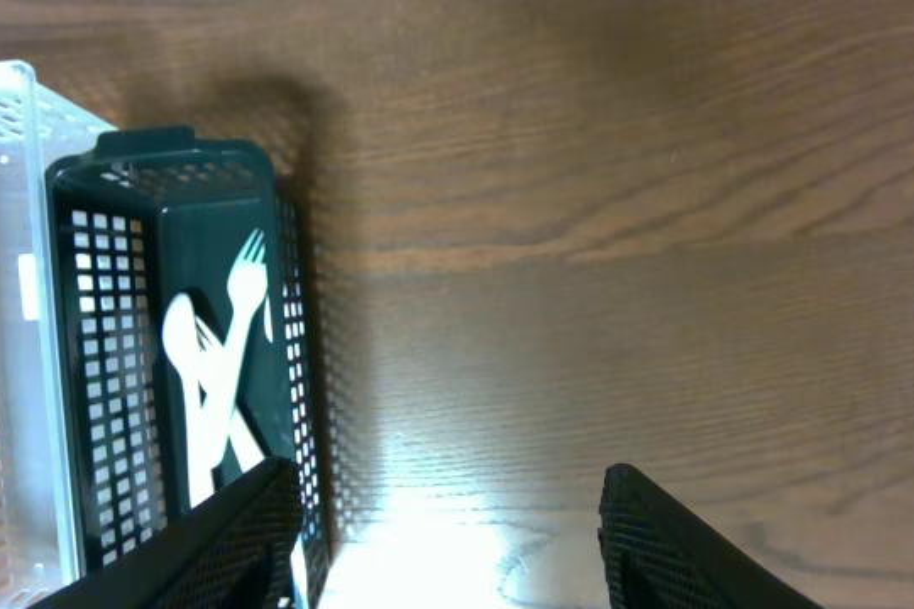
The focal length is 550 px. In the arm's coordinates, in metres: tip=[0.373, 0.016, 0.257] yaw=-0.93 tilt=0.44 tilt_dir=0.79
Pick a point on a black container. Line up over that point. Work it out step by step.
Black container: pixel (165, 197)
Spot straight below the gripper: (476, 358)
Offset right in the picture ≈ -0.201 m
Offset up in the picture ≈ 0.104 m
Picture right, in the arm's axes = (cos(yaw), sin(yaw)) = (cos(-0.93), sin(-0.93)) = (0.598, -0.802)
Picture up, in the arm's axes = (-sin(yaw), cos(yaw)) = (0.802, 0.598)
Move = offset right · picture right + offset up · picture up = -0.201 · (0.598, -0.802) + 0.104 · (0.802, 0.598) = (-0.037, 0.223) m
Goal = tip + move = (0.373, 0.016) + (-0.037, 0.223) = (0.336, 0.239) m
Length of the move = √((-0.037)² + 0.223²) = 0.226 m
Lined up before moving (within 0.02 m)? 0.226 ≥ 0.02, so no
